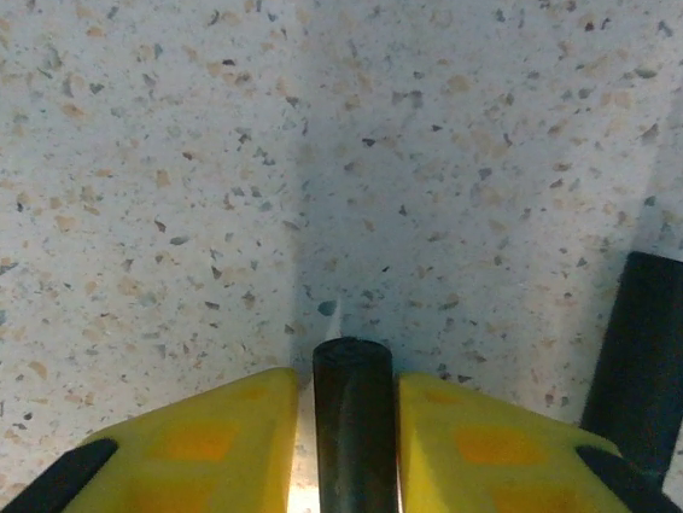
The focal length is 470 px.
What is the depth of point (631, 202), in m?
0.09
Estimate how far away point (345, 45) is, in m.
0.09
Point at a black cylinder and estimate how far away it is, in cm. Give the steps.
Location: (355, 404)
Endpoints: (317, 427), (395, 424)
Size in the image = sqrt((395 - 317)^2 + (427 - 424)^2) = 78 px
Actual size ≈ 1.4 cm
Distance from the camera = focal length * actual size / size in the image = 470 * 1.4 / 78 = 8.4 cm
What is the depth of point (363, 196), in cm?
9.1
